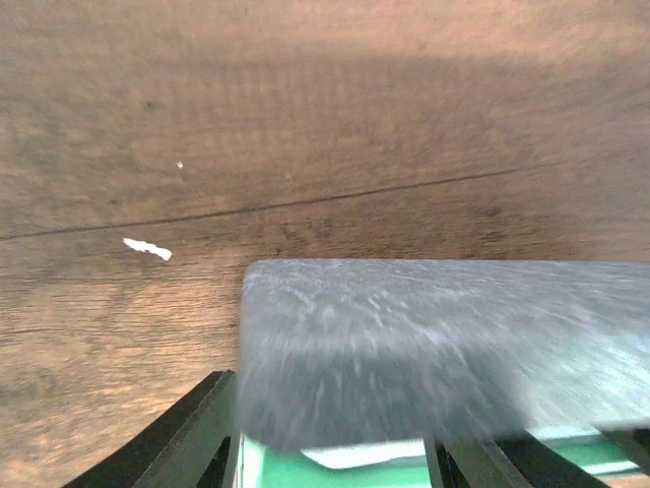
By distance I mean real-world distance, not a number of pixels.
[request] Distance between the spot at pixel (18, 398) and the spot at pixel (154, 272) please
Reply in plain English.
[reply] approx 58 millimetres
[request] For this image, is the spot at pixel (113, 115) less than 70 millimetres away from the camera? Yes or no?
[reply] no
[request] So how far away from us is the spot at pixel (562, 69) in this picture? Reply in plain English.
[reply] It's roughly 150 millimetres from the lens.
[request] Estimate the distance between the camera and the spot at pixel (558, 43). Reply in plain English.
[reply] The depth is 149 millimetres.
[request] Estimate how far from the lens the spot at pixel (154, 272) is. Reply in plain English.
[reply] It's roughly 130 millimetres from the lens.
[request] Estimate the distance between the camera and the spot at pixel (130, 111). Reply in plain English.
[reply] 124 millimetres, roughly.
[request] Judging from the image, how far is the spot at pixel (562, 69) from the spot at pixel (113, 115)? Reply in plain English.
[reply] Close to 161 millimetres.
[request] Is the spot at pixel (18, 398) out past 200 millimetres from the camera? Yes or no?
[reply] no
